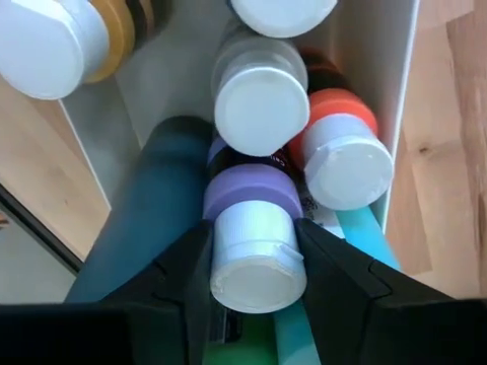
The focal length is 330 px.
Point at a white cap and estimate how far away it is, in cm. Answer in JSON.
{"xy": [258, 278], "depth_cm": 8.8}
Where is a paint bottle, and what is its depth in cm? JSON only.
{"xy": [156, 212], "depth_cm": 12.5}
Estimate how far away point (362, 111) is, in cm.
11.9
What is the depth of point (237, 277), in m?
0.088
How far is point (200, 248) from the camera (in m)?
0.082
